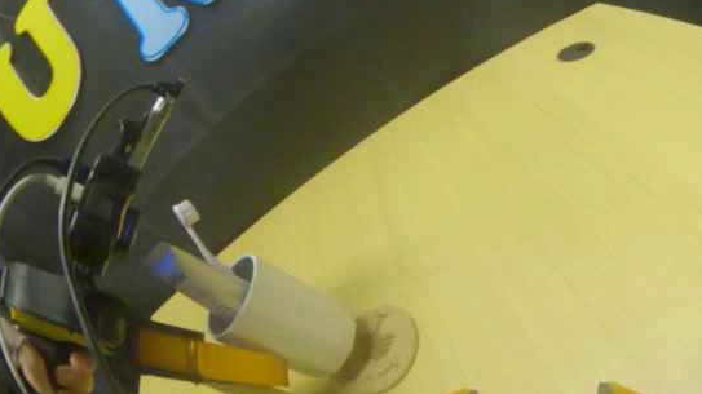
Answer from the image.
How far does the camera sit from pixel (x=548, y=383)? 20.3 centimeters or so.
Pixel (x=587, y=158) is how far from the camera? Depth: 30.2 centimeters.
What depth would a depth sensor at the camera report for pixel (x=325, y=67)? 60.5 centimeters.
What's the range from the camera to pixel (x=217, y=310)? 28.3 centimeters or so.
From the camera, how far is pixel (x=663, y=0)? Around 48.4 centimeters.
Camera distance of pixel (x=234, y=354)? It's 25.2 centimeters away.
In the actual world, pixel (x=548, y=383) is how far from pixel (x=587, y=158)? About 21.3 centimeters apart.
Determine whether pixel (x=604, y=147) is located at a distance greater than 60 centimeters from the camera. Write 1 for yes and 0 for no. 0
